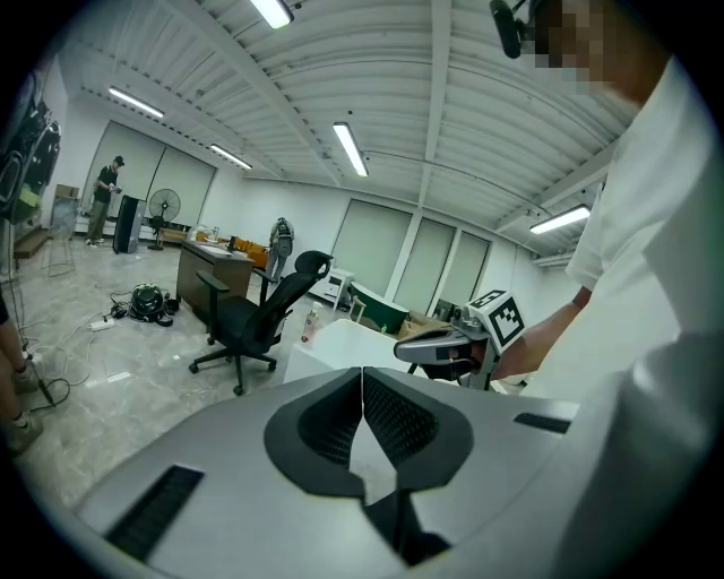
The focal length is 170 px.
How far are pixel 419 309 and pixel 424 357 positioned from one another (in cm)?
365.7

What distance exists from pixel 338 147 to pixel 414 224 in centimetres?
216.8

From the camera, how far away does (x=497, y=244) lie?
3071 mm

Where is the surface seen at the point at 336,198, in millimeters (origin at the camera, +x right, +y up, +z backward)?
(-602, 2237, -3912)

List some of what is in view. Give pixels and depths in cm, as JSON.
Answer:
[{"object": "bottle", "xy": [309, 323], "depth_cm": 82.0}]

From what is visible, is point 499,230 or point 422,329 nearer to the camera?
point 422,329

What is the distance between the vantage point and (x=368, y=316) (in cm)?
314.0

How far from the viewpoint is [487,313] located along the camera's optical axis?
7.54 inches

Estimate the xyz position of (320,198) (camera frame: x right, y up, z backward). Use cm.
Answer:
(-102.3, 230.5, -399.5)

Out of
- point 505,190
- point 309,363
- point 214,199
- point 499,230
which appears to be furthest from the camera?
point 214,199

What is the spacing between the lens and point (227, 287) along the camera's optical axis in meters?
0.826

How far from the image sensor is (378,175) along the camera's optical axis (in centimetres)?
308.1

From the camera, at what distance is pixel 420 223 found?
3.551 metres

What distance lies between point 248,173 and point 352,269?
15.750 feet

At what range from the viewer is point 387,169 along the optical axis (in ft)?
8.988

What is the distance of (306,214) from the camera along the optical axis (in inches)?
160.98

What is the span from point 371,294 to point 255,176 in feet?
16.870
